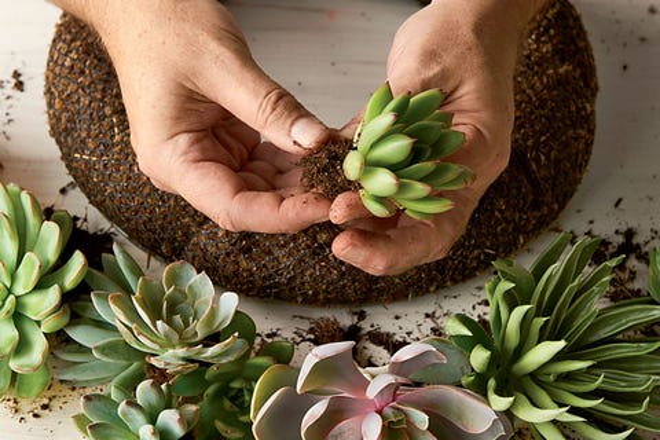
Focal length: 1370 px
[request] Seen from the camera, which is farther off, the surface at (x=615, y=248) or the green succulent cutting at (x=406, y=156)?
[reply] surface at (x=615, y=248)
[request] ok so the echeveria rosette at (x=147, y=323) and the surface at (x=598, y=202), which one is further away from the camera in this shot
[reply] surface at (x=598, y=202)
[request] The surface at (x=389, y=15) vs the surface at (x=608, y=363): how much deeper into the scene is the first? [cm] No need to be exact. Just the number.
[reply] 18
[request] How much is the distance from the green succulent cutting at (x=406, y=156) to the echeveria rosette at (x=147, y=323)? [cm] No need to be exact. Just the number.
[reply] 19
